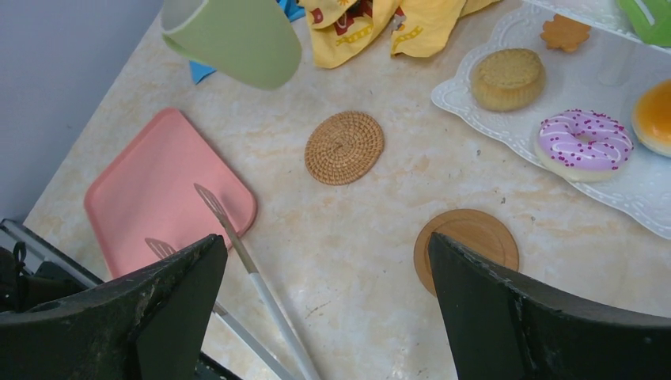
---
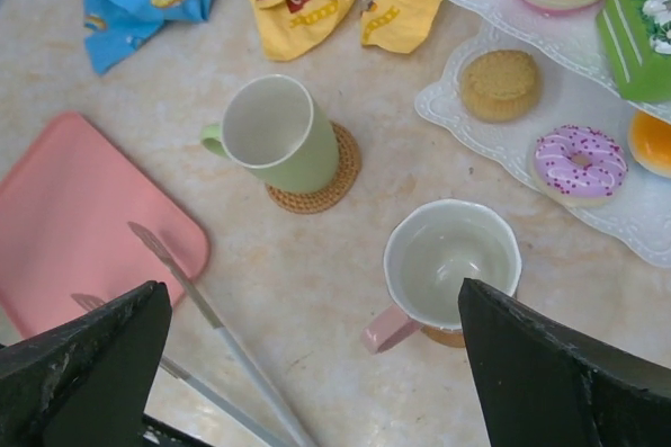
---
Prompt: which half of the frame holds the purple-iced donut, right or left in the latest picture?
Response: Right.

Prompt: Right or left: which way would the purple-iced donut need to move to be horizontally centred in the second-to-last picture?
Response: Left.

